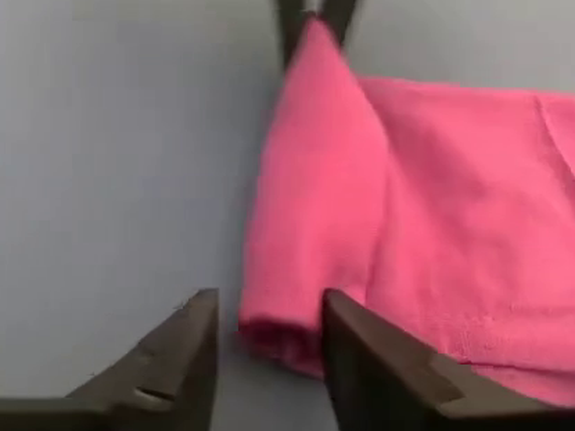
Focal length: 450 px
### Between the spot at (78, 356) and the spot at (446, 13), how far is it?
(A) 32.3 cm
(B) 11.2 cm
(C) 16.0 cm
(D) 22.7 cm
D

### What distance separates the spot at (110, 275) from the camera?
(A) 48.5 cm
(B) 12.1 cm
(C) 24.2 cm
B

### What is the depth value of the spot at (78, 356)?
(A) 16.1 cm
(B) 10.6 cm
(C) 7.0 cm
B

### How far does the spot at (435, 383) sit from the spot at (470, 162)?
(A) 17.5 cm
(B) 10.3 cm
B

### How far into the scene is the spot at (435, 383), counting from the camera?
(A) 6.6 cm
(B) 3.1 cm
(C) 13.7 cm
A

### Which of the two, the spot at (470, 162) or the spot at (446, 13), is further from the camera?
(A) the spot at (446, 13)
(B) the spot at (470, 162)
A

### For this image, is the spot at (201, 251) less than 9 cm away from the camera?
(A) Yes
(B) No
B

### distance from camera to the spot at (150, 227)?
(A) 6.5 cm
(B) 13.1 cm
(C) 3.2 cm
B

